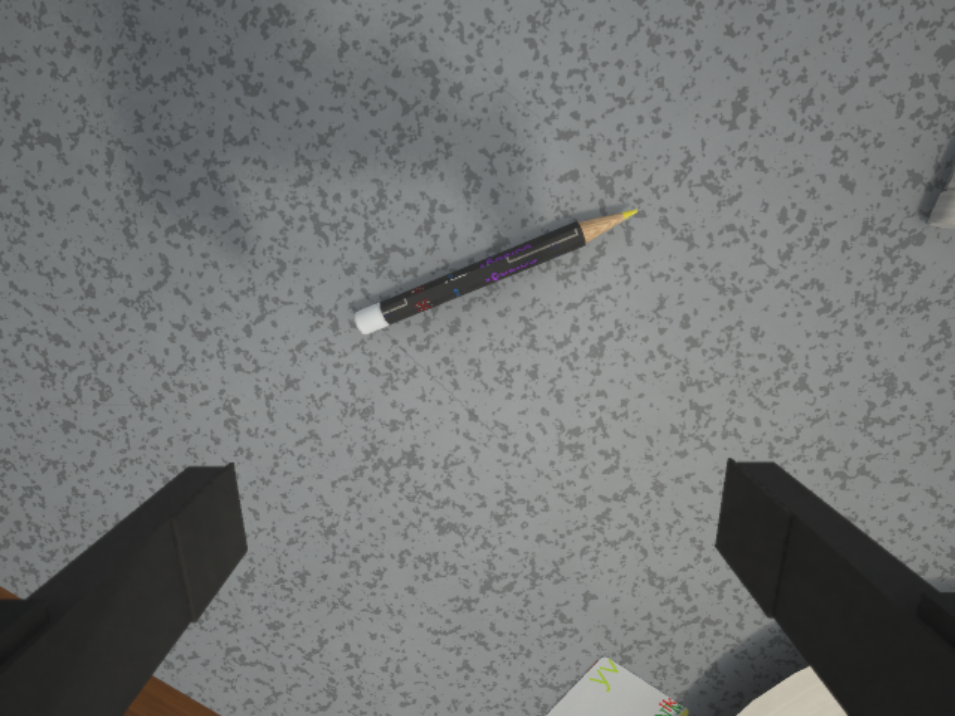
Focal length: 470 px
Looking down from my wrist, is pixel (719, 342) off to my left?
No.
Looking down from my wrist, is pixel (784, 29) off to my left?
No.
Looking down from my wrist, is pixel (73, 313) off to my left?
Yes.
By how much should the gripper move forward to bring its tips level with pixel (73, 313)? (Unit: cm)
Approximately 11.2 centimetres.
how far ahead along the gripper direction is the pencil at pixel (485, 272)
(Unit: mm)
Approximately 96 millimetres.
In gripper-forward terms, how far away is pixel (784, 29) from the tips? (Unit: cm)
Approximately 10.4 centimetres.
